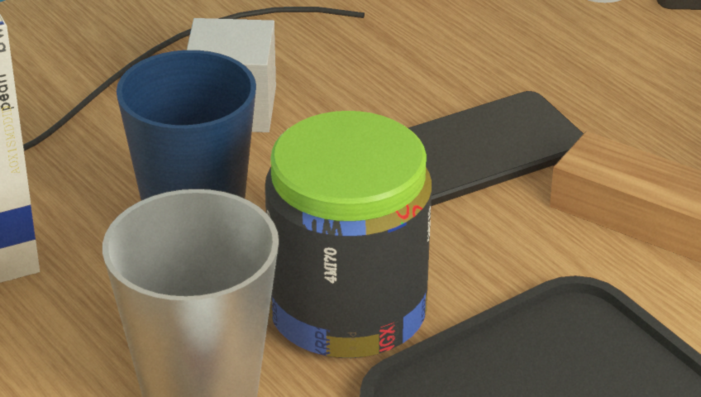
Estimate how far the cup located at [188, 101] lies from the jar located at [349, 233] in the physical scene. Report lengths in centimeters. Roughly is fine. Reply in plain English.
The cup located at [188, 101] lies at a distance from the jar located at [349, 233] of about 17 cm.

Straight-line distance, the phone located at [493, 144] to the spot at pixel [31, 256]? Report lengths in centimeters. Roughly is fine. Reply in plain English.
The real-world distance between the phone located at [493, 144] and the spot at pixel [31, 256] is approximately 30 cm.

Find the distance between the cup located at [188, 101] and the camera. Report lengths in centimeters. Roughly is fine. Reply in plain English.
Measured from the camera, the cup located at [188, 101] is 104 cm away.

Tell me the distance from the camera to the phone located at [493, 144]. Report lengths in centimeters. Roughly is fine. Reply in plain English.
The phone located at [493, 144] is at a depth of 111 cm.

